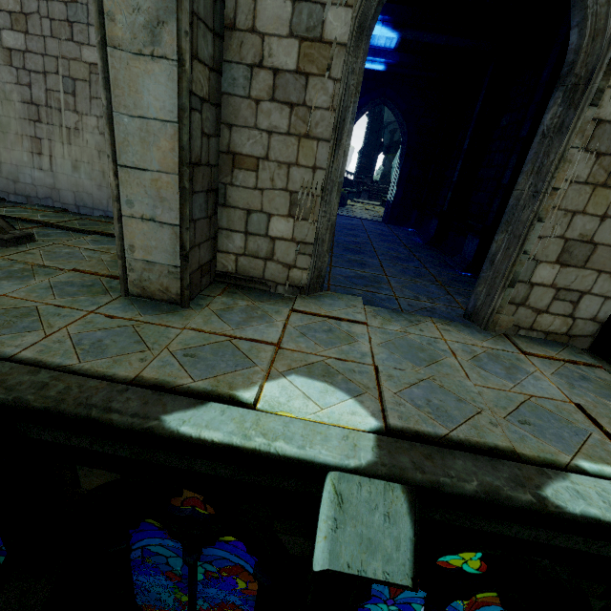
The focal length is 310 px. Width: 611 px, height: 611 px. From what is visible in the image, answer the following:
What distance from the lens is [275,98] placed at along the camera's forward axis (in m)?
3.80

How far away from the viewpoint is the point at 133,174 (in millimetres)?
3316

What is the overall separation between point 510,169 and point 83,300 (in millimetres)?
8871

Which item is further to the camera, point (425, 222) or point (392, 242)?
point (425, 222)

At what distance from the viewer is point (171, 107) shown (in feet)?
9.93

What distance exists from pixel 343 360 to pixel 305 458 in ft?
4.39

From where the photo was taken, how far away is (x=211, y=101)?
11.9 ft

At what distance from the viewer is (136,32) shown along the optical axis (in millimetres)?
2816

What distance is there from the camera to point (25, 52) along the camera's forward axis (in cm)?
647

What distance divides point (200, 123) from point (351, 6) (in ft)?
6.96

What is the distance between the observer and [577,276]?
4.25 meters

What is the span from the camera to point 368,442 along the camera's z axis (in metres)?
2.37

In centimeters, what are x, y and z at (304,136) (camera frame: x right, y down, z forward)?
(-2, -217, 394)

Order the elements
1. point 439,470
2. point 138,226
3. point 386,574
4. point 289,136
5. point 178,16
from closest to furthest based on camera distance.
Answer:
point 386,574
point 439,470
point 178,16
point 138,226
point 289,136

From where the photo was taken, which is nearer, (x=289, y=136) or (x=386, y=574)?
(x=386, y=574)

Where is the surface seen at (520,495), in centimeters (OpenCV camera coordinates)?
(151, 133, 215)

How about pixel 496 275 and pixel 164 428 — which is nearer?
pixel 164 428

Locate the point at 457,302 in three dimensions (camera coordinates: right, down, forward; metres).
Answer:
(2.83, -0.06, 5.67)

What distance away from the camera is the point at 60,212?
281 inches

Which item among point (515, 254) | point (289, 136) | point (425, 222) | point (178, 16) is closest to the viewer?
point (178, 16)

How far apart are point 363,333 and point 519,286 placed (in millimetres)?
2440

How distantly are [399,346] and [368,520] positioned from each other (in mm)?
2153

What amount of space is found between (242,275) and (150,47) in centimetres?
278
